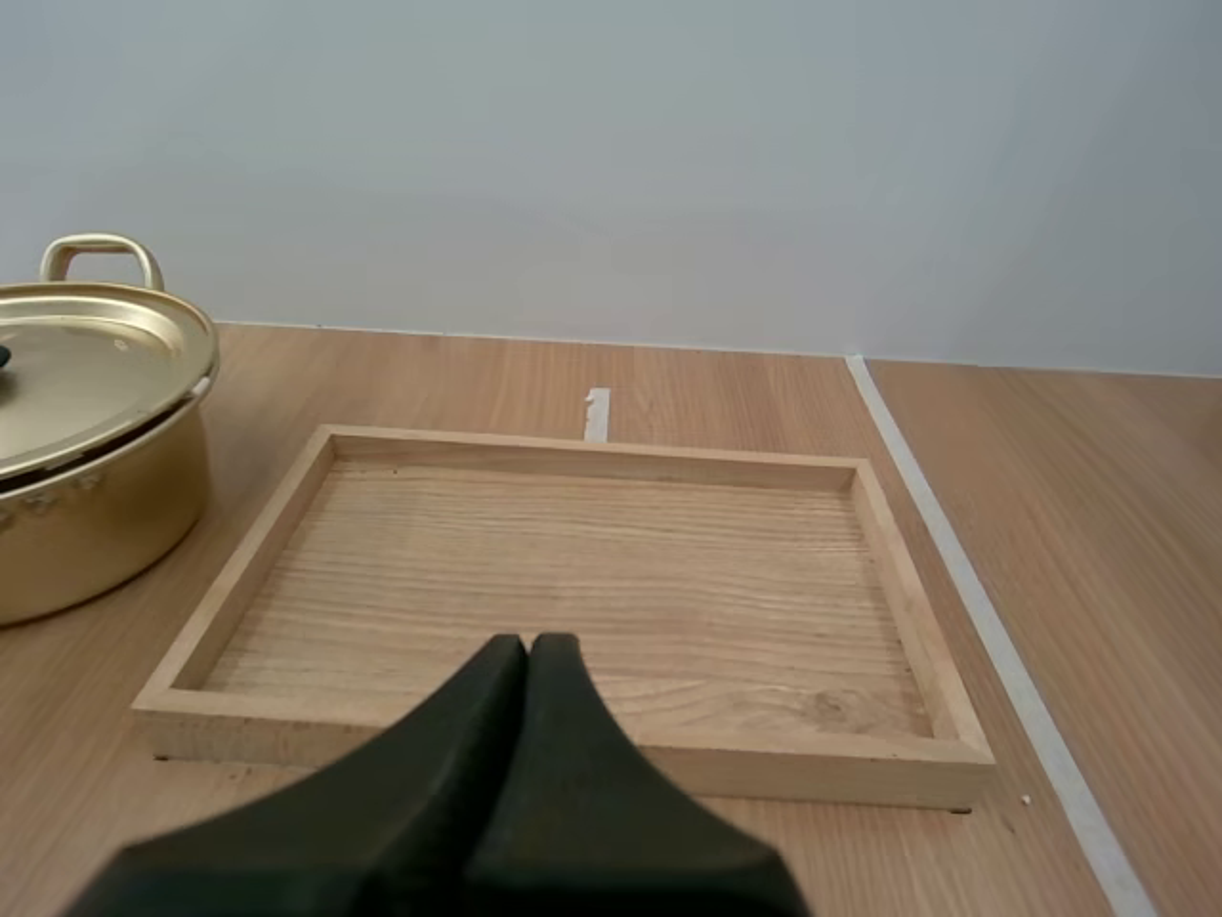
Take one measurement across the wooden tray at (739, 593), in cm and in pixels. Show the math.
True size ≈ 26.0 cm
Edge pixels: (211, 590), (942, 637)
Size in pixels = √((942 − 211)² + (637 − 590)²) = 733 px
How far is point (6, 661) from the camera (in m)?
0.259
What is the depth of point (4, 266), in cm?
46.7
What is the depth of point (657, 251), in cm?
45.0
